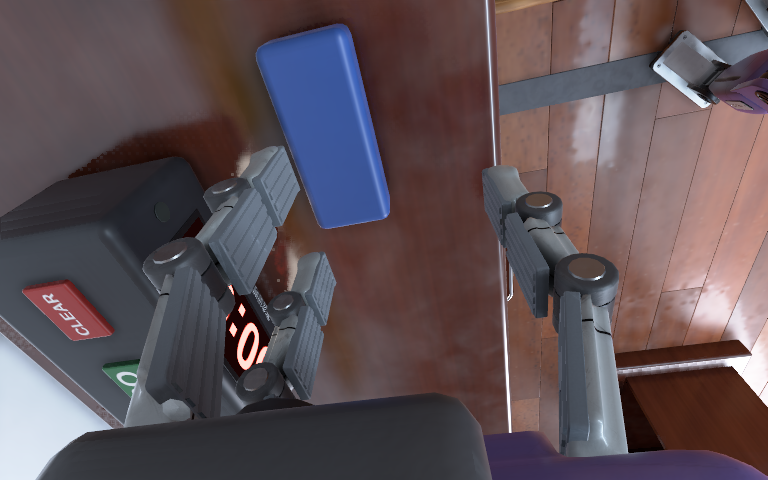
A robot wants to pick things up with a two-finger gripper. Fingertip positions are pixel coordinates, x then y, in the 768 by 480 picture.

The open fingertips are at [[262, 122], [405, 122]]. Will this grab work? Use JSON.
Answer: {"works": true}

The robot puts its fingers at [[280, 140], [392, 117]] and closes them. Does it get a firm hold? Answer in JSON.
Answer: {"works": true}

